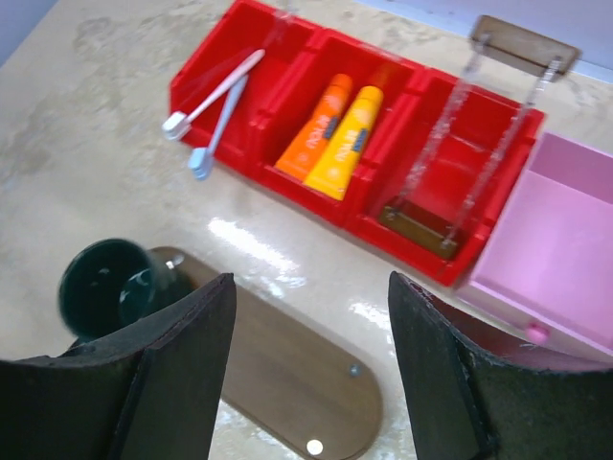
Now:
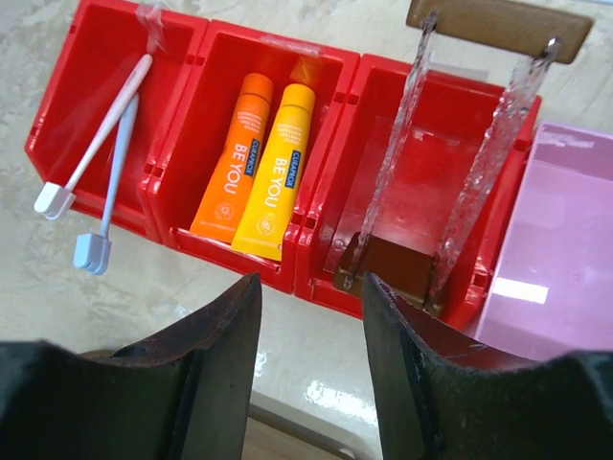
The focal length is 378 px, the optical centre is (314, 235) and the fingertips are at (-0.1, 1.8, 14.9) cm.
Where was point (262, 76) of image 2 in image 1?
[348, 77]
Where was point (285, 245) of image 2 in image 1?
[351, 181]
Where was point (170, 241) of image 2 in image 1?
[255, 173]
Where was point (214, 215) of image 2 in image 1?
[295, 159]
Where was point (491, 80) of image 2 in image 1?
[512, 98]
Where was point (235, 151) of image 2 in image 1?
[319, 120]
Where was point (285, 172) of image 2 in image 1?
[354, 141]
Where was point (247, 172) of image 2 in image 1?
[325, 136]
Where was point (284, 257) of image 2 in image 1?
[347, 191]
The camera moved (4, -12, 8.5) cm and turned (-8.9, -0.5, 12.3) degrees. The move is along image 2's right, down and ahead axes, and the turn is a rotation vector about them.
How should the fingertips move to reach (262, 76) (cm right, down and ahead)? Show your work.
In image 1: (348, 77)
Lens distortion: small
Corrected for the turn = (348, 77) rotated by (8.9, 0.5, -12.3) degrees = (310, -2)
Disparity in y = -2 - 76 = -78 px
Pixels from centre = -2 - 235 = -237 px
Depth = (focal length * move down - pixels from centre * move ahead) / disparity = (378 * (-12) - (-237) * 8.5) / (-78) = (-4536 - (-2014.5)) / (-78) = -2521.5 / (-78) = 32.3 cm
Right of the camera ≈ -4.4 cm
Down from the camera ≈ -13.8 cm
Offset = (right, down, depth) - fingertips = (-4.4, -13.8, 32.3) - (-0.1, 1.8, 14.9) = (-4.3, -15.6, 17.4) cm
Between the fingers? no
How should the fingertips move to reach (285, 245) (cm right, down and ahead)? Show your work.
In image 1: (351, 181)
Lens distortion: small
Corrected for the turn = (351, 181) rotated by (8.9, 0.5, -12.3) degrees = (336, 112)
Disparity in y = 112 - 245 = -133 px
Pixels from centre = 112 - 235 = -123 px
Depth = (focal length * move down - pixels from centre * move ahead) / disparity = (378 * (-12) - (-123) * 8.5) / (-133) = (-4536 - (-1045.5)) / (-133) = -3490.5 / (-133) = 26.2 cm
Right of the camera = (x - centre x) * depth / focal length = (285 - 314) * 26.2 / 378 = -2.0 cm
Down from the camera = (y - centre y) * depth / focal length = (245 - 235) * 26.2 / 378 = 0.7 cm
Offset = (right, down, depth) - fingertips = (-2.0, 0.7, 26.2) - (-0.1, 1.8, 14.9) = (-1.9, -1.1, 11.3) cm
Between the fingers? no
